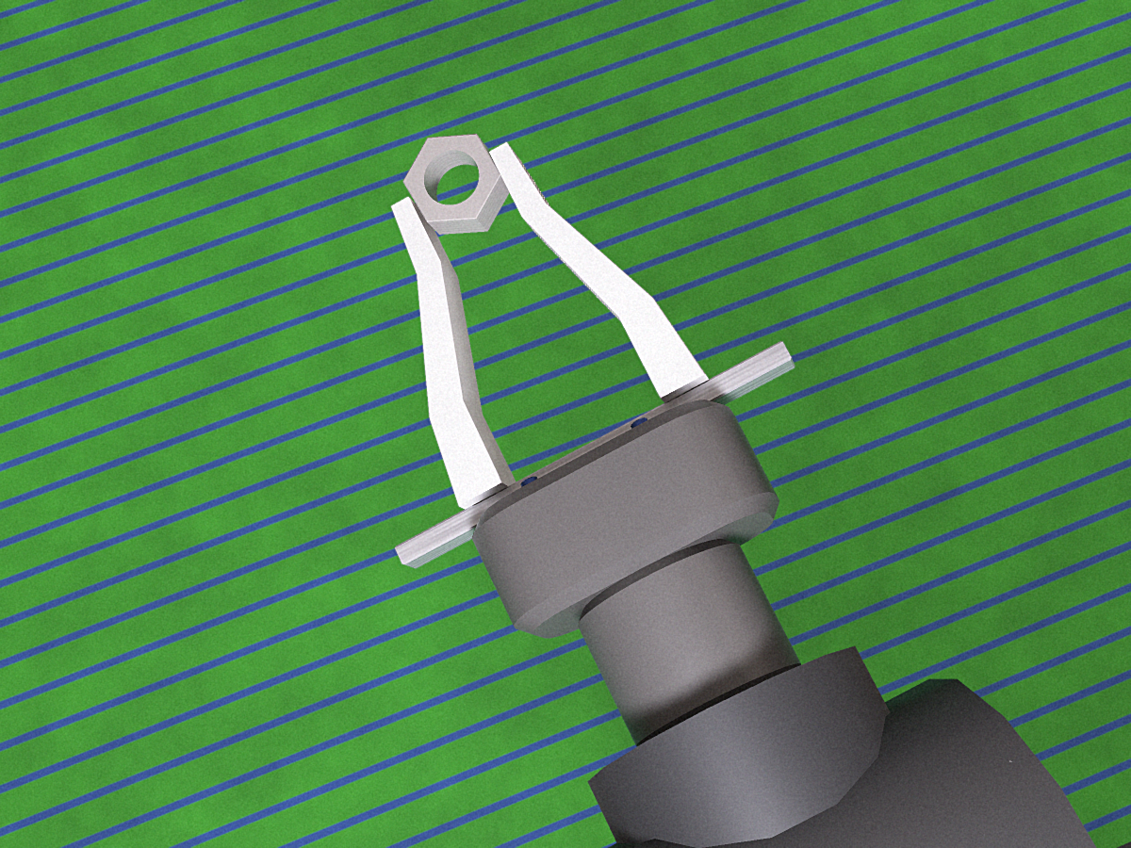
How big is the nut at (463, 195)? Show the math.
Actual size ≈ 3.2 cm
Edge pixels: (429, 137), (484, 231)
Size in pixels = √((484 − 429)² + (231 − 137)²) = 109 px
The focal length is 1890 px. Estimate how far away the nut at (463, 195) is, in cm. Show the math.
Distance from the camera = focal length × actual size ÷ size in pixels = 1890 × 3.2 ÷ 109 = 55.5 cm
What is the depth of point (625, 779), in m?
0.486
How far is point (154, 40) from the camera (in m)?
1.673
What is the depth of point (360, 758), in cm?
146.4
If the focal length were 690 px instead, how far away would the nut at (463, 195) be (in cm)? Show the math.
Distance from the camera = focal length × actual size ÷ size in pixels = 690 × 3.2 ÷ 109 = 20.3 cm
